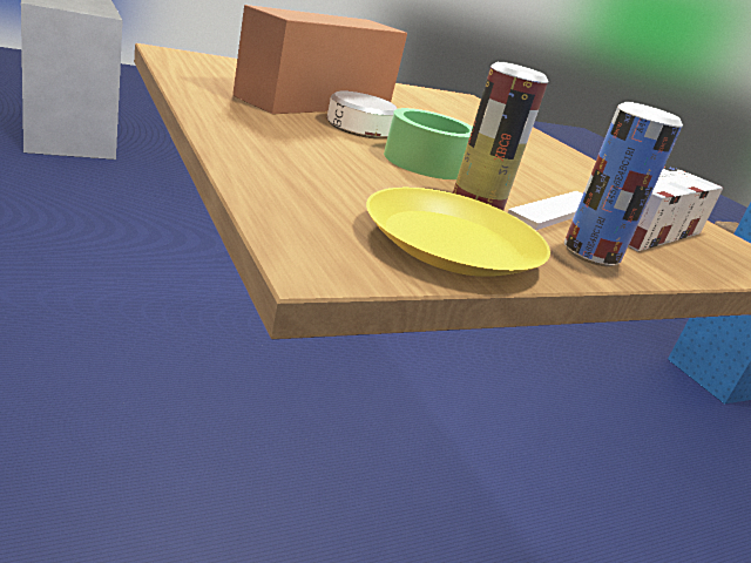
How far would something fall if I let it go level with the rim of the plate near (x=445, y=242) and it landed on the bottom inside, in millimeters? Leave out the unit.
14
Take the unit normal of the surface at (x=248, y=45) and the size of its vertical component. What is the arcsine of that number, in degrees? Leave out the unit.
0
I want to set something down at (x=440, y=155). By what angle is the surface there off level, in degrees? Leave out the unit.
90
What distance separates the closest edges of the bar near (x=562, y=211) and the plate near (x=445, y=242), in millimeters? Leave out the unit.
46
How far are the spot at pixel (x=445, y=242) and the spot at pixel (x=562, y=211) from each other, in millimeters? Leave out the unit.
198
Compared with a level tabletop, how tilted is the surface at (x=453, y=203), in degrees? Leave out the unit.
41
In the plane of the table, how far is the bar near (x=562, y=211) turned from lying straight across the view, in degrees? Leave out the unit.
49
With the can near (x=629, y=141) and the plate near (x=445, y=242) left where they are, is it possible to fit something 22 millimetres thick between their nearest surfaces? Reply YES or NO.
YES
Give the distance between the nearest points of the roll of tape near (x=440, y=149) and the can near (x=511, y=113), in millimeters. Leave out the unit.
44
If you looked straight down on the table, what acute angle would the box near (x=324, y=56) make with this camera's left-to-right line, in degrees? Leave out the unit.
51
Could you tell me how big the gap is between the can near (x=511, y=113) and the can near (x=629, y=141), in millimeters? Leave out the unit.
66
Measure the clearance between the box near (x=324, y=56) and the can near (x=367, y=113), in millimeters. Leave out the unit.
21
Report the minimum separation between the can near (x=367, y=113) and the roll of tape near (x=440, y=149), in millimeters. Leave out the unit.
28
